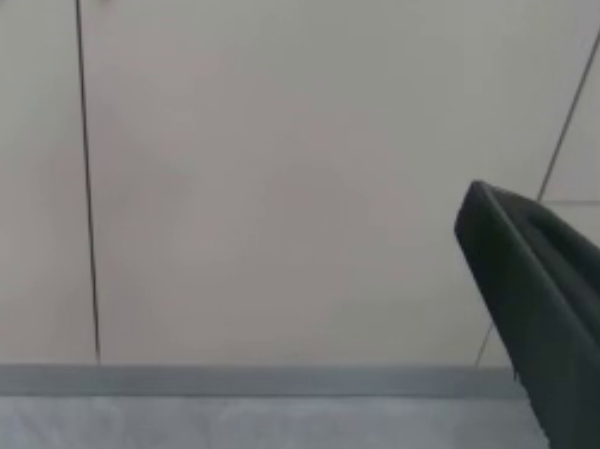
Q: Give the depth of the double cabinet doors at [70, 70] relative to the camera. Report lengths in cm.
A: Close to 61 cm.
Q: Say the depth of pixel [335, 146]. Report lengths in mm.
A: The depth is 705 mm.
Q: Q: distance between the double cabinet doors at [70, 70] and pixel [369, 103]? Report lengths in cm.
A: Roughly 25 cm in a straight line.
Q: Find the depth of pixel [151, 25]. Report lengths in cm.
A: 61 cm from the camera.
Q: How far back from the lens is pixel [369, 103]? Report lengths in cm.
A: Maybe 68 cm.
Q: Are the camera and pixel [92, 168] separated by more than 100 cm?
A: no
